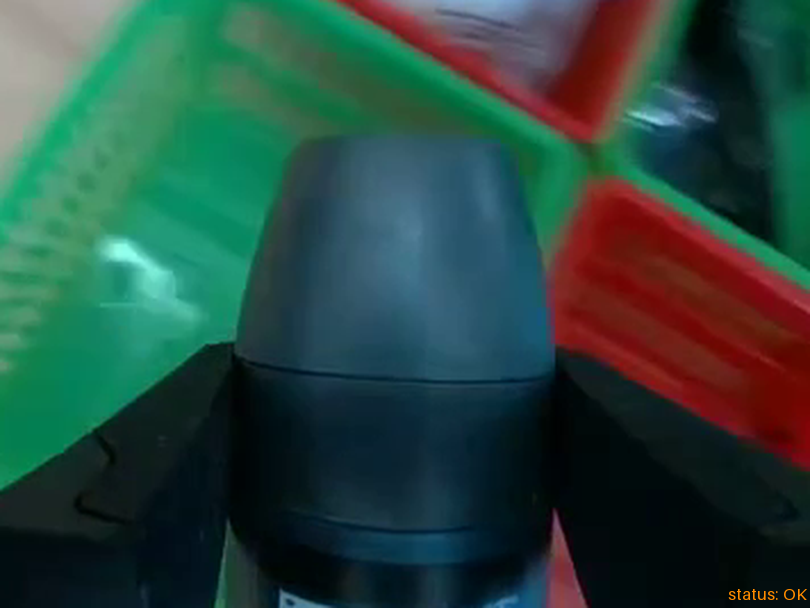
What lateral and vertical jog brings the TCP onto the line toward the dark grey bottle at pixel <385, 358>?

Left 0.003 metres; up 0.013 metres.

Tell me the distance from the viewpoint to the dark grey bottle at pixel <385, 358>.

0.086 metres.

